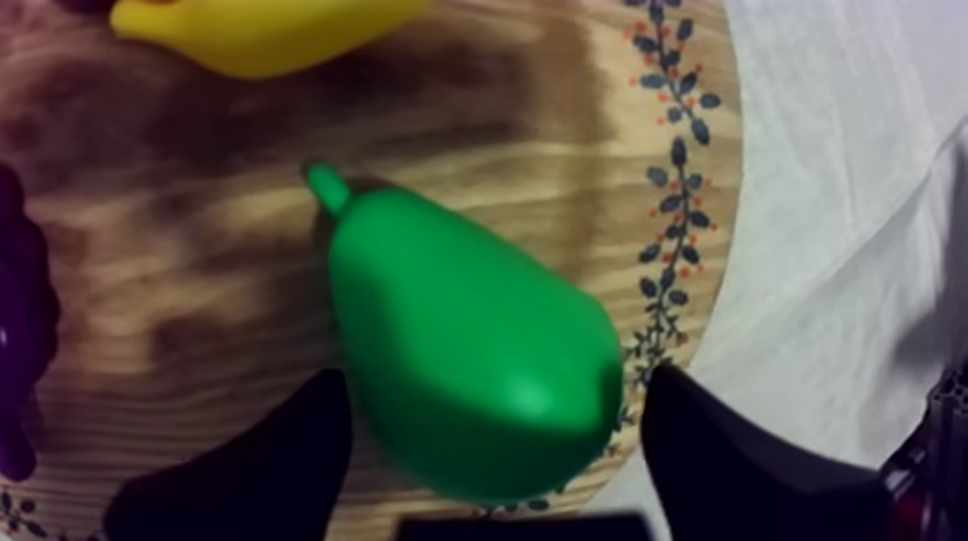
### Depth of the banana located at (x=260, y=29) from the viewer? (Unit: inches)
I'd estimate 4.2 in.

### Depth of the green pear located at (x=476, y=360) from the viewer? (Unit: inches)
I'd estimate 4.4 in.

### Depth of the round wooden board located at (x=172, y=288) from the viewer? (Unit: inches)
I'd estimate 5.7 in.

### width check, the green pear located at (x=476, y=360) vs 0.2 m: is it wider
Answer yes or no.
no

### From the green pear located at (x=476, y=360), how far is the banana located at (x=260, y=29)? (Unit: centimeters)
approx 8.6 cm

